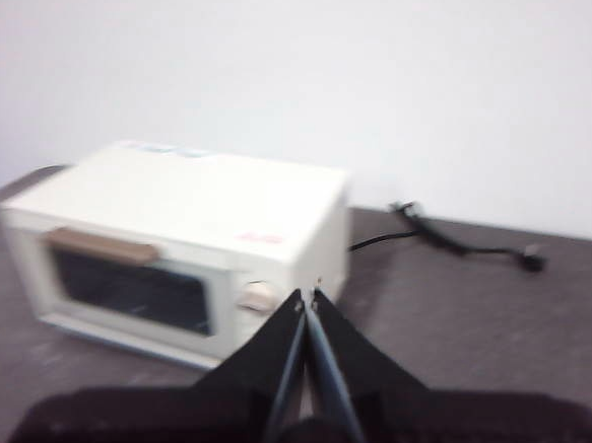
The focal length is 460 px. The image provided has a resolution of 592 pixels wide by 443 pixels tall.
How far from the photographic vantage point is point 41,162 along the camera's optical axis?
110.9 centimetres

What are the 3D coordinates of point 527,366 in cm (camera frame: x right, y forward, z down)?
(28.6, 56.5, 17.9)

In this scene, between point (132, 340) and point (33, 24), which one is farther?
point (33, 24)

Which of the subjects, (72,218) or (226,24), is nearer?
(72,218)

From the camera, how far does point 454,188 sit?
822 millimetres

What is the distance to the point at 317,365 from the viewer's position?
0.354ft

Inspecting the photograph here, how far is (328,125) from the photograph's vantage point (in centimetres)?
83.4

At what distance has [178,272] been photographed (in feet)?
1.591

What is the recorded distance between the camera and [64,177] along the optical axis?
0.583m

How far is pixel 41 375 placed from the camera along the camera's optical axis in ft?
1.887

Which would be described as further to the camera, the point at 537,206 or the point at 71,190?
the point at 537,206

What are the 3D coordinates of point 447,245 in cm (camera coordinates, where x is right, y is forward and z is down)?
(25.7, 77.4, 4.1)

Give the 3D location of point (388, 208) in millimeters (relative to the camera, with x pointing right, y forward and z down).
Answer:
(180, 888, -26)

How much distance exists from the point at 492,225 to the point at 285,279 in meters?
0.544

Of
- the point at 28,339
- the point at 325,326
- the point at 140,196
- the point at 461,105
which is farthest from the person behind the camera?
the point at 461,105

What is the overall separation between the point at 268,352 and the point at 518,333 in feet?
2.013

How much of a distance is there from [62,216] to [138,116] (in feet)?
1.654

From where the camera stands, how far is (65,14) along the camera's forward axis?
879mm

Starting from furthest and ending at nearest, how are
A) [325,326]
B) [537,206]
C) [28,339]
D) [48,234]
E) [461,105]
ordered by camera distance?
[537,206]
[461,105]
[28,339]
[48,234]
[325,326]

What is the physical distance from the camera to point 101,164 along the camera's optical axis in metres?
0.616

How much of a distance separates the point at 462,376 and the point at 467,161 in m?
0.385

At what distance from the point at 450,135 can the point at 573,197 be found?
229mm

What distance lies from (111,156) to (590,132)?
0.714 meters
